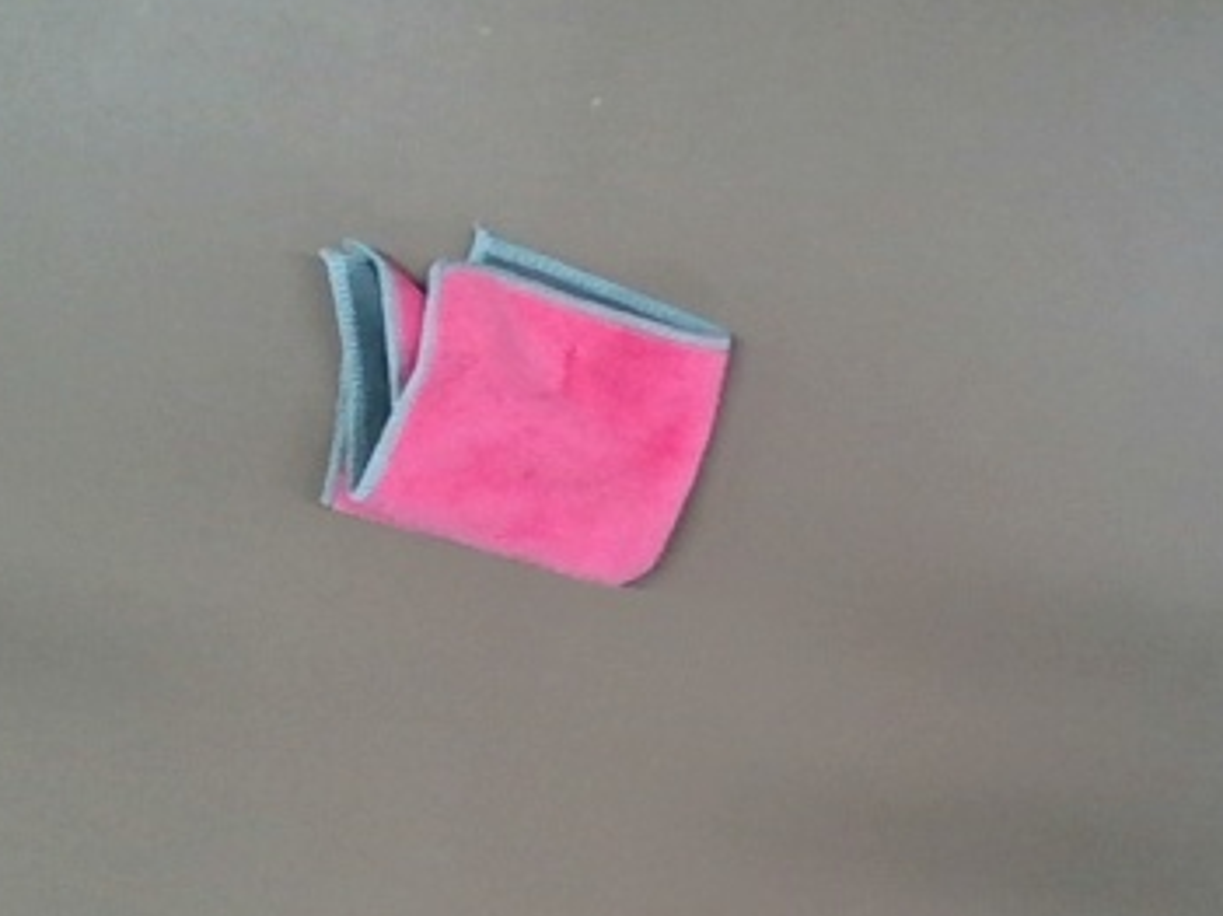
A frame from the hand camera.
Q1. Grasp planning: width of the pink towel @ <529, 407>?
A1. The pink towel @ <529, 407> is approximately 147 mm in width.

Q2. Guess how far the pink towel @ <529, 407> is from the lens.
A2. Looking through the camera, the pink towel @ <529, 407> is about 536 mm away.

